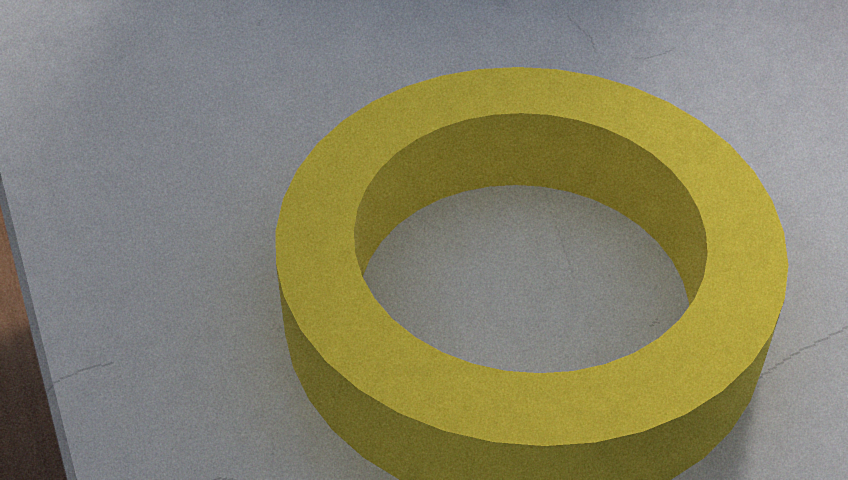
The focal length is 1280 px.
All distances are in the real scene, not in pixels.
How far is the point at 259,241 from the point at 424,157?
44mm

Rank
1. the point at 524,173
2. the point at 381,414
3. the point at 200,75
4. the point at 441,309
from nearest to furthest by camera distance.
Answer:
the point at 381,414 < the point at 441,309 < the point at 524,173 < the point at 200,75

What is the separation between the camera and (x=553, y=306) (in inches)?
11.58

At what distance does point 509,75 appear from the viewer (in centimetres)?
31.2

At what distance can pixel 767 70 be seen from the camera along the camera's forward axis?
0.350 m

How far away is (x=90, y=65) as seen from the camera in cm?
35.2

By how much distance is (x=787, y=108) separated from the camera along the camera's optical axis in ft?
1.115

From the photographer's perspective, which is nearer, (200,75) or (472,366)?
(472,366)

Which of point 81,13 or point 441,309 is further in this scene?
point 81,13

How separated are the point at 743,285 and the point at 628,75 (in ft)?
0.325

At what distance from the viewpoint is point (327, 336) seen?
0.258m

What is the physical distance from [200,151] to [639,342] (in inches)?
4.81

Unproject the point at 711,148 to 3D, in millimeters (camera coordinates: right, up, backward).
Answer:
(66, 21, -295)

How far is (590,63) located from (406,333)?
12.6cm

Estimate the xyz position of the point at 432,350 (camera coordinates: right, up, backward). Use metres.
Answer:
(0.002, -0.022, -0.255)

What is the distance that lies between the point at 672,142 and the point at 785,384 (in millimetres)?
60

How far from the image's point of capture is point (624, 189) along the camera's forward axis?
0.308 metres

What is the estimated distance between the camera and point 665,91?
1.130ft

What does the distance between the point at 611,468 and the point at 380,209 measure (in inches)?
3.37

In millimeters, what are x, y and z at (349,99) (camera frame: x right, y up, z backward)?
(-20, 37, -342)

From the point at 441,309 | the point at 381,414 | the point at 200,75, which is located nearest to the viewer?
the point at 381,414

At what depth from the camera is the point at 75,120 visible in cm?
33.7
